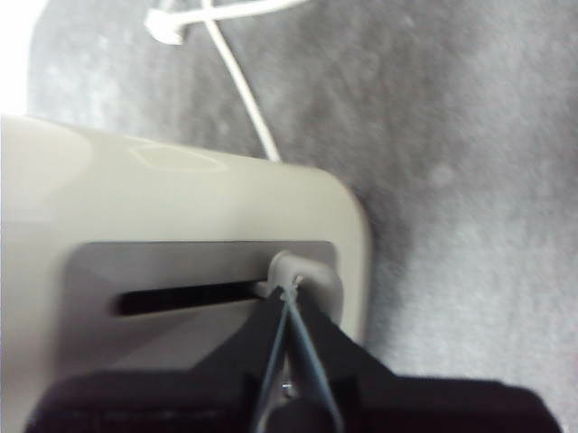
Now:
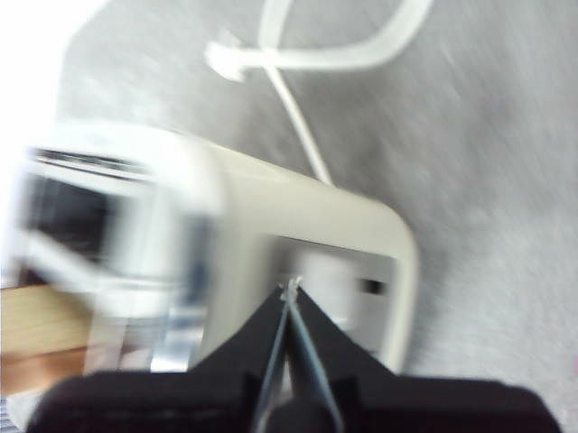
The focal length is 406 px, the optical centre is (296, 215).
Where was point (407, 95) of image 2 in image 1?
[351, 29]
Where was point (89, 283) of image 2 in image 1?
out of view
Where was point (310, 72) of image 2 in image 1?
[246, 20]
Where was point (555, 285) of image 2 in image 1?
[545, 258]
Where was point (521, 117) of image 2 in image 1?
[489, 35]
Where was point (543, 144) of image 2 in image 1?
[519, 67]
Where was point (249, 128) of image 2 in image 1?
[194, 98]
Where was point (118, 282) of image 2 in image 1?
out of view
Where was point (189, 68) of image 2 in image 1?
[133, 38]
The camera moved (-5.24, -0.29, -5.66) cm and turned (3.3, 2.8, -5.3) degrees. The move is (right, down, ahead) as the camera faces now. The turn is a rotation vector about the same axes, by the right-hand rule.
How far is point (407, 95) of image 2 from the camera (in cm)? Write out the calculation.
Match in image 1: (351, 29)
Lens distortion: small
Without the rotation = (351, 29) rotated by (-3.3, -2.8, 5.3) degrees = (345, 62)
Parallax in x = 345 − 407 = -62 px
Pixels from centre = 345 − 296 = 49 px
Depth = (focal length × move right − pixels from centre × move ahead) ÷ parallax = (406 × (-5.24) − 49 × (-5.66)) ÷ (-62) = (-2127.44 − (-277.34)) ÷ (-62) = -1850.1 ÷ (-62) = 29.8 cm
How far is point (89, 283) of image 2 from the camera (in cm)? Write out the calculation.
Match in image 1: out of view, so can't triangulate
Depth ≈ 19.8 cm
